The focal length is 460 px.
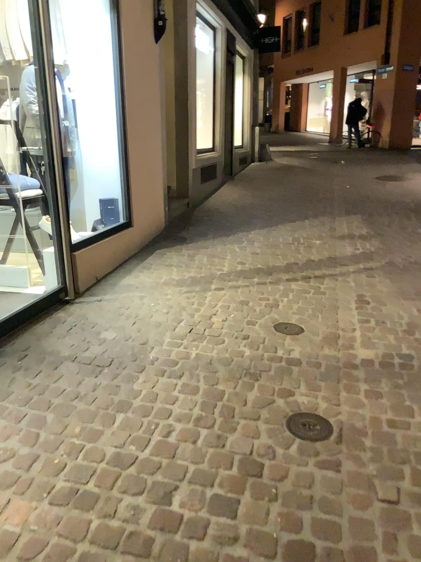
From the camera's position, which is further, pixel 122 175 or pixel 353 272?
pixel 122 175

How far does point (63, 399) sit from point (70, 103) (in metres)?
3.12

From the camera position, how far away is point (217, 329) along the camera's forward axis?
9.61ft

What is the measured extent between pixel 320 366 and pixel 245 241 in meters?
2.53

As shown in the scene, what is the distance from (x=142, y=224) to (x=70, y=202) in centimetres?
74

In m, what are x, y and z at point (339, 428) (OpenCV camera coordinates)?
(0.57, 0.67, 2.04)

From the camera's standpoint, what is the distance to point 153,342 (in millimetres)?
2744

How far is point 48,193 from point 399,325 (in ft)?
8.23

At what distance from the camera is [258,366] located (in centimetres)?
252

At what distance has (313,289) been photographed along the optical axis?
3553 millimetres

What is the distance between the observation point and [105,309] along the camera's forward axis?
3189 mm

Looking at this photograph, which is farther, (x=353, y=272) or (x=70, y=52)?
(x=70, y=52)

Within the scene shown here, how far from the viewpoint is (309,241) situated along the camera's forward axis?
4.86 metres

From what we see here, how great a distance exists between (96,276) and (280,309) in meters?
1.54

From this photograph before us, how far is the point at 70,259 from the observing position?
3.41 m

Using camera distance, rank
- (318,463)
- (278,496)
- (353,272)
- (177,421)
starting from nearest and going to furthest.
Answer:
(278,496) < (318,463) < (177,421) < (353,272)

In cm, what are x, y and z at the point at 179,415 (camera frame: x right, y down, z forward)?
(-14, 64, 211)

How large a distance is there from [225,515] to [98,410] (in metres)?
0.79

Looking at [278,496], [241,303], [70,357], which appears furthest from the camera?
[241,303]

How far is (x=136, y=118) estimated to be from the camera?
446cm

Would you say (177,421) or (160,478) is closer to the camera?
(160,478)

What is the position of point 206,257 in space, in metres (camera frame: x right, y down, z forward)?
(-0.03, -0.17, 4.39)

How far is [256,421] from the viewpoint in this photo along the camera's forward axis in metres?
2.07
